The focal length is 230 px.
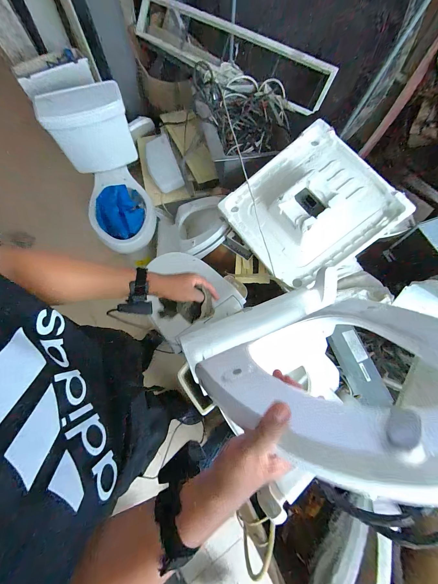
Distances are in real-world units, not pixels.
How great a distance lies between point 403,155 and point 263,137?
89.1 cm

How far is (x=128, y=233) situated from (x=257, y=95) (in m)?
1.117

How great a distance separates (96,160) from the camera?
1.423 metres

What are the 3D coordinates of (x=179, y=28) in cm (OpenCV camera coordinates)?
(-28.6, -191.2, 169.7)

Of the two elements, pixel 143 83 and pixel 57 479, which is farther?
pixel 143 83

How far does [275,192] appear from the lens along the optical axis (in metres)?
1.139

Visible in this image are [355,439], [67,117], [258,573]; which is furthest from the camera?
[67,117]

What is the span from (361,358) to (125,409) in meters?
0.851

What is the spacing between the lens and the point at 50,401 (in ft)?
0.820

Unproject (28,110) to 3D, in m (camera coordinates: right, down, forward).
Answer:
(-0.987, -0.940, 1.211)

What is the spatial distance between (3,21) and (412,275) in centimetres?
303.6

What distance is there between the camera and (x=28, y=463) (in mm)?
201

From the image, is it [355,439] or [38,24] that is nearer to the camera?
[355,439]

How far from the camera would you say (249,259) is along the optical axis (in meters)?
1.241

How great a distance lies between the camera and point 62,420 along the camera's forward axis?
0.851ft

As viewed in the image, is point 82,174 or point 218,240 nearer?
point 218,240

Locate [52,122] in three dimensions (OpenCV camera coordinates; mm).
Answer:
(-854, -873, 1199)

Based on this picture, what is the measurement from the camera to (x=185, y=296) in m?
0.529

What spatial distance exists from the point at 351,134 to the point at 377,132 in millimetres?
161

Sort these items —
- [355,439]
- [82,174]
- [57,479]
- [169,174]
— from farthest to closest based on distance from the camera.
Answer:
[169,174] → [82,174] → [57,479] → [355,439]

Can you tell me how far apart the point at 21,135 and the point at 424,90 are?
2.108 meters

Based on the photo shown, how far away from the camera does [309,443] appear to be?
8.48 inches

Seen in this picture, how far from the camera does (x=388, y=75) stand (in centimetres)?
117.2
